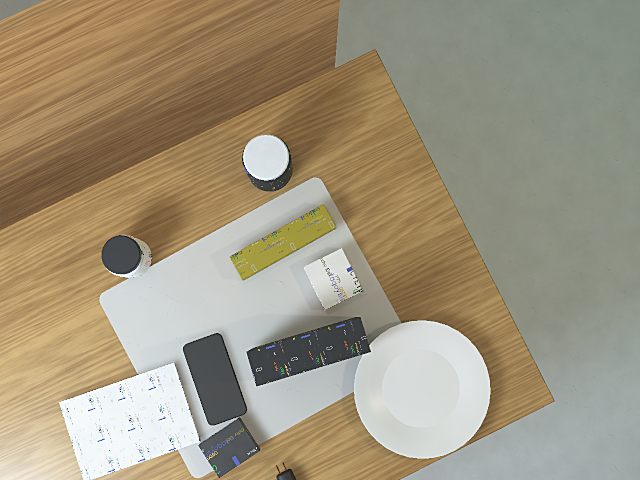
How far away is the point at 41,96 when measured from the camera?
1510mm

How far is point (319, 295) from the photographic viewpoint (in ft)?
5.038

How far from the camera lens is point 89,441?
1.527 metres

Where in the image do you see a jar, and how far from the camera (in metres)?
(126, 256), 1.470 metres

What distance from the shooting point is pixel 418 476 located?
2390 millimetres

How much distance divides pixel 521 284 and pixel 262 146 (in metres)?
1.230

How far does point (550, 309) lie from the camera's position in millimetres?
2432

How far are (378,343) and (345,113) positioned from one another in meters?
0.435

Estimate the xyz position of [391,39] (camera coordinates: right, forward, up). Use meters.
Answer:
(0.212, 2.498, 0.593)

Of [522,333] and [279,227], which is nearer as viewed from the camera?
[279,227]

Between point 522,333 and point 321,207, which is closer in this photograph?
point 321,207

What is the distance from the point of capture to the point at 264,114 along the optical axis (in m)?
1.594

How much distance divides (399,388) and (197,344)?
37.8 cm

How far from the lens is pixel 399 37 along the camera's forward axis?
8.199 feet

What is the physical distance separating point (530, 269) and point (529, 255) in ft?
0.133

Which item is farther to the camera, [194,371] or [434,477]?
[434,477]

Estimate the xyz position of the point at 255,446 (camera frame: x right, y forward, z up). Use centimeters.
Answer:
(-11.6, 151.2, -37.0)

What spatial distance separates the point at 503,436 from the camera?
2.401 m
